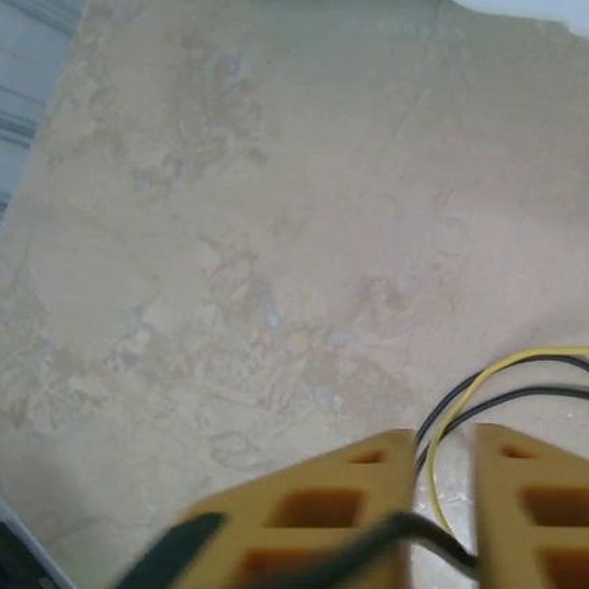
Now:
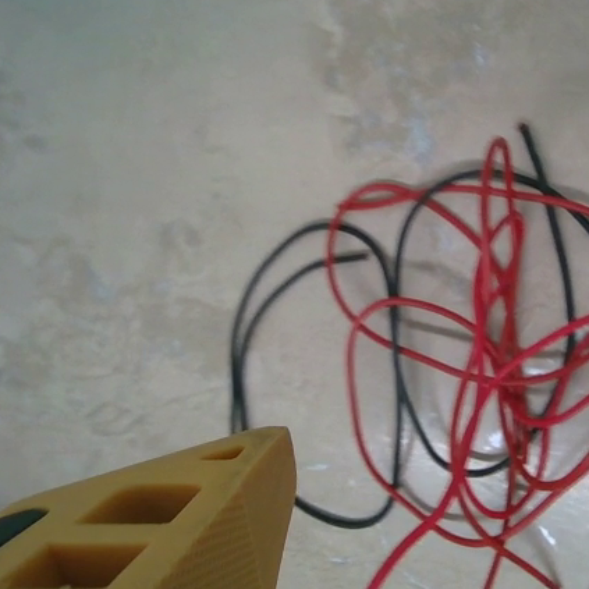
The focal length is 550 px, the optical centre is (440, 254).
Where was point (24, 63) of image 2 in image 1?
[274, 81]
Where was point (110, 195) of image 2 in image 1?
[317, 229]
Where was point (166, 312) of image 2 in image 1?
[337, 364]
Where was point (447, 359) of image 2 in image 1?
out of view
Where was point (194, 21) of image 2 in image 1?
[468, 93]
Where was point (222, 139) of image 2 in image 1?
[461, 214]
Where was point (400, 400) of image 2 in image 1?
out of view
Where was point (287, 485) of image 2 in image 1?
on the gripper
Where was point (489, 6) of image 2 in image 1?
out of view
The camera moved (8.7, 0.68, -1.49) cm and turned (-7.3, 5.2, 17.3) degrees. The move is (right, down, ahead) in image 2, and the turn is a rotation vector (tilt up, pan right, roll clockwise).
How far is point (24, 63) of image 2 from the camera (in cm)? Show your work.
In image 1: (274, 81)
Lens distortion: small
Corrected for the turn = (274, 81) rotated by (7.3, -5.2, -17.3) degrees = (150, 64)
Shift in x = 150 - 24 = 126 px
Pixels from centre = 150 - 440 = -290 px
Depth = (focal length × move right - pixels from centre × move ahead) / shift = (550 × 8.7 - (-290) × (-1.49)) / 126 = (4785 - 432.1) / 126 = 4352.9 / 126 = 34.5 cm
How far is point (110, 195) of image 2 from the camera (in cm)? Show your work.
In image 1: (317, 229)
Lens distortion: small
Corrected for the turn = (317, 229) rotated by (7.3, -5.2, -17.3) degrees = (250, 205)
Shift in x = 250 - 110 = 140 px
Pixels from centre = 250 - 440 = -190 px
Depth = (focal length × move right - pixels from centre × move ahead) / shift = (550 × 8.7 - (-190) × (-1.49)) / 140 = (4785 - 283.1) / 140 = 4501.9 / 140 = 32.2 cm
